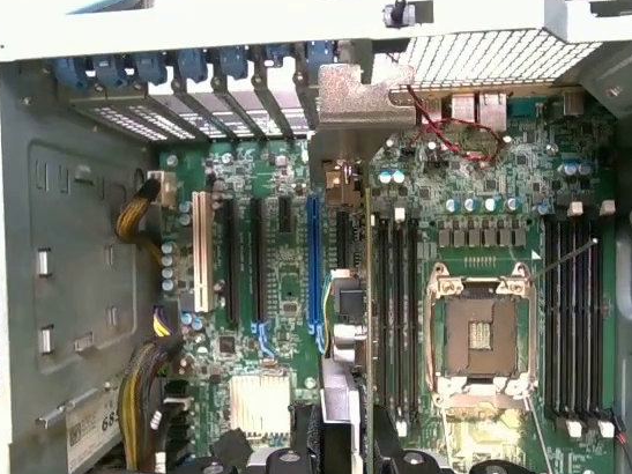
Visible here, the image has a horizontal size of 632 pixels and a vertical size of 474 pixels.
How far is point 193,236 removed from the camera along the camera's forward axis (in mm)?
324

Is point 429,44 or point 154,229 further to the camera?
point 154,229

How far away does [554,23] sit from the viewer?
0.585 feet

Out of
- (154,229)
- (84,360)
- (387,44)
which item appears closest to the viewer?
(387,44)

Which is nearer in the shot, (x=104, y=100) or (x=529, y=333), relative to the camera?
(x=104, y=100)

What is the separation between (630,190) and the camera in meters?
0.300

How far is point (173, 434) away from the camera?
1.088ft

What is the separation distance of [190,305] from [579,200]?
11.11 inches

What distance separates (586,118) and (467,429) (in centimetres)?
23.2

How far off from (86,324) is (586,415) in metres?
0.326

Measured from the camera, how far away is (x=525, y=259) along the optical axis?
1.047 feet

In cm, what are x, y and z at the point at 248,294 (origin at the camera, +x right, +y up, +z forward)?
(-5.0, -4.2, 33.5)

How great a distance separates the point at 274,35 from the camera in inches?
7.06

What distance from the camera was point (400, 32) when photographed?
0.583 feet

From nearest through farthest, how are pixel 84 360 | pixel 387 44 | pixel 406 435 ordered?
pixel 387 44 < pixel 84 360 < pixel 406 435

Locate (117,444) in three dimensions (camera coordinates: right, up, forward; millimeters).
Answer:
(-129, -135, 286)

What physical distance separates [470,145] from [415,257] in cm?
8.8

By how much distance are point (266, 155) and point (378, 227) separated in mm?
97

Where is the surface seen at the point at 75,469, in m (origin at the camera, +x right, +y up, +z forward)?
(-0.132, -0.128, 0.241)

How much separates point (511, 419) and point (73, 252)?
30.6cm

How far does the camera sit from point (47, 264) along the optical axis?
0.721 ft

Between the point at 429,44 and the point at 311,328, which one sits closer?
the point at 429,44

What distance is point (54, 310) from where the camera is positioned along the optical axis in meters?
0.226
